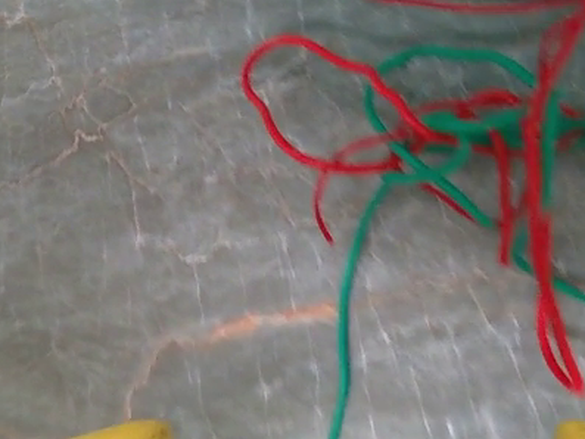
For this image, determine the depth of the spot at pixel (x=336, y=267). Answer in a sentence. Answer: It's about 20.3 cm away.
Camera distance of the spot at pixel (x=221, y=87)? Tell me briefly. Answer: Approximately 22.7 cm.
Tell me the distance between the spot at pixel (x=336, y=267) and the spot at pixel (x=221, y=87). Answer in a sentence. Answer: It's about 8.3 cm.
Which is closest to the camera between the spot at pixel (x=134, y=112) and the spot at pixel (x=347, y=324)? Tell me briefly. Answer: The spot at pixel (x=347, y=324), by the look of it.
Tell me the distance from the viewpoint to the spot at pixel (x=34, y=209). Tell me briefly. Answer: Roughly 26.0 cm from the viewpoint.
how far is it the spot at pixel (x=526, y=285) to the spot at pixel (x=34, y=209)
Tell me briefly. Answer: Estimated: 20.4 cm.
